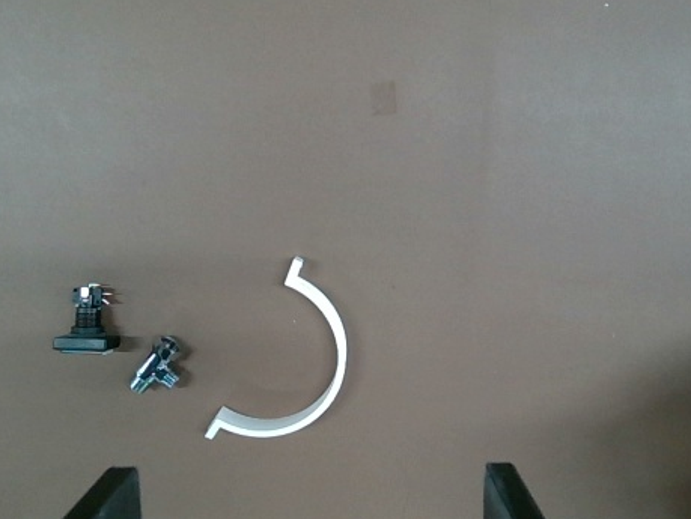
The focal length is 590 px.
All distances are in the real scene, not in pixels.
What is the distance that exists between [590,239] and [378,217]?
0.201m

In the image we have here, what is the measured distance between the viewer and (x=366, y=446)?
57.9 cm

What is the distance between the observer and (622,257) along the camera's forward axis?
1.793ft

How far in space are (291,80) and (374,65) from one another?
0.076 metres

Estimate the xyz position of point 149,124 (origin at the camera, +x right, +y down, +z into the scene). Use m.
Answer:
(-0.180, -0.125, 0.537)

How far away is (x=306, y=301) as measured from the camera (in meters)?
0.559

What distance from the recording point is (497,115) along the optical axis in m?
0.529

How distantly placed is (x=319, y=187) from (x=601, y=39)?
0.286 metres

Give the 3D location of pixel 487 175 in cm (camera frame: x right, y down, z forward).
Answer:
(13.1, -7.8, 53.7)

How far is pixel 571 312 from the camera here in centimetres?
55.5

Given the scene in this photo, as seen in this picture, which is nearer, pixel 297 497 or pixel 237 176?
pixel 237 176

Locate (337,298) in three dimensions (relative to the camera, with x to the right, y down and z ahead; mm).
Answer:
(-7, 37, 558)

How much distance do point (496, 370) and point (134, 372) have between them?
35.3 centimetres

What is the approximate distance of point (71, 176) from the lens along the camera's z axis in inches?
21.50

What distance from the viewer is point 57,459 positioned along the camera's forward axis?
1.929ft

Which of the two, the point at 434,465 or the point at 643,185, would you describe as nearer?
the point at 643,185

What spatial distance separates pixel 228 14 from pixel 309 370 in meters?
0.339

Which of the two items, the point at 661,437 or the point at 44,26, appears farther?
the point at 661,437

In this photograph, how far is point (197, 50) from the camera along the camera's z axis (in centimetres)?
52.6

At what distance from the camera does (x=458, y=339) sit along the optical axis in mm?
561

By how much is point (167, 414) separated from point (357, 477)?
0.653 feet
